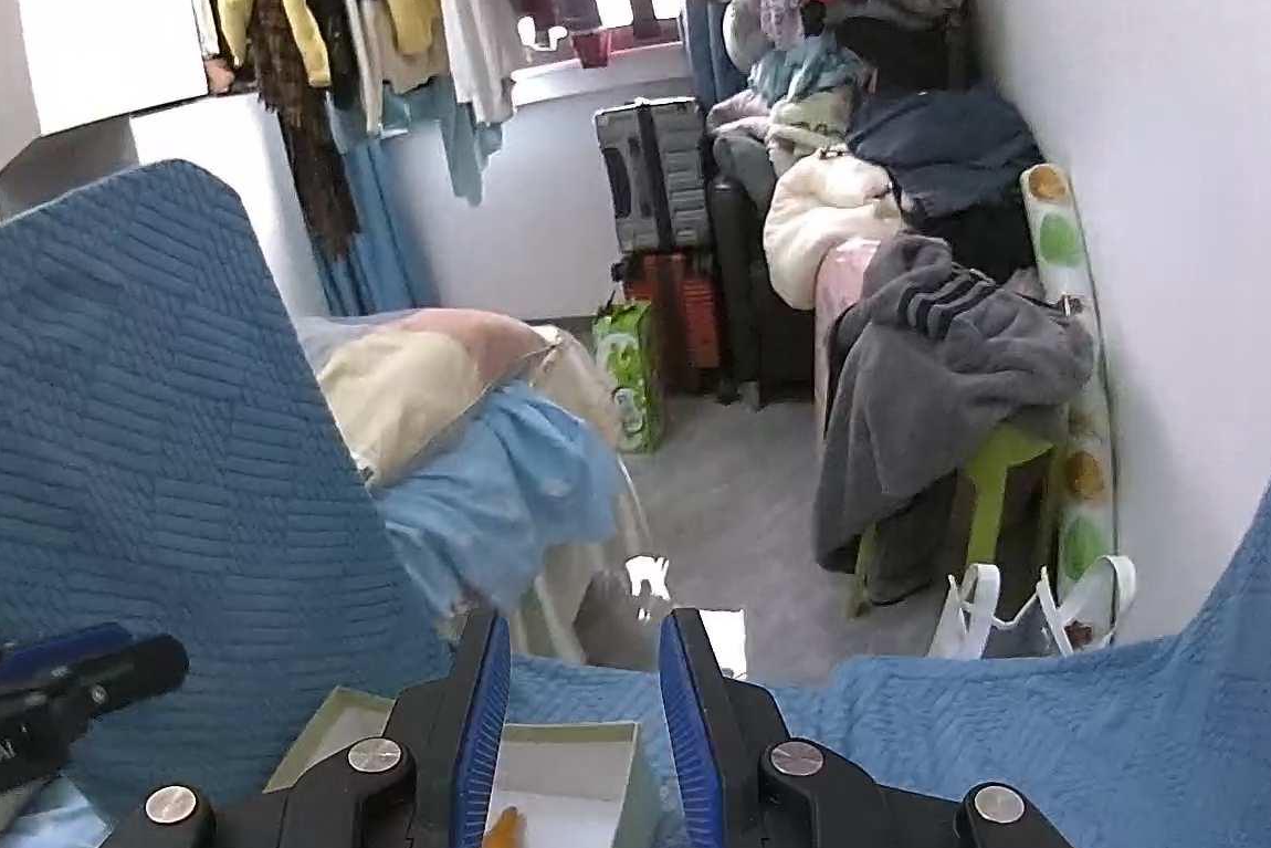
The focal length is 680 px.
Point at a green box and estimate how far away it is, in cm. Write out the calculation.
Pixel: (620, 325)
Edges: (620, 303), (637, 451)
Apparent size = sqrt((637 - 620)^2 + (451 - 303)^2) = 149 px
True size ≈ 37.0 cm
Distance = focal length * true size / apparent size = 680 * 37.0 / 149 = 168.9 cm
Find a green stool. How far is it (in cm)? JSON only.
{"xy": [1007, 446], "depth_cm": 72.4}
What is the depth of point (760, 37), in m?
1.432
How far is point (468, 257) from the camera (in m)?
2.535
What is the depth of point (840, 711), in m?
0.472
